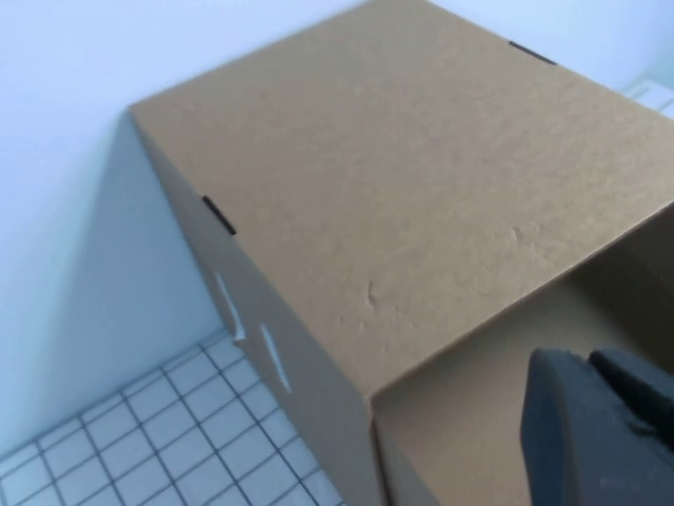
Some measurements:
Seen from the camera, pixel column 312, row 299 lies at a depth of 35 cm.
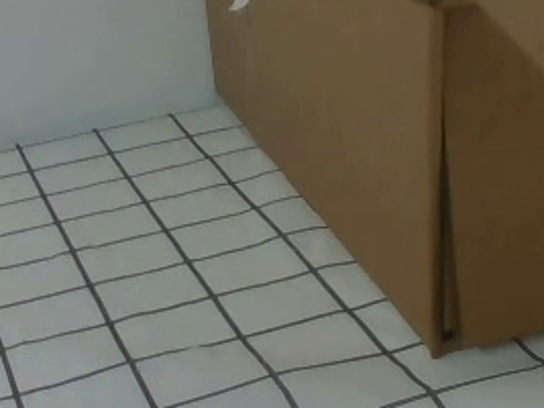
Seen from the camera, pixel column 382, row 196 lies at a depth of 51 cm.
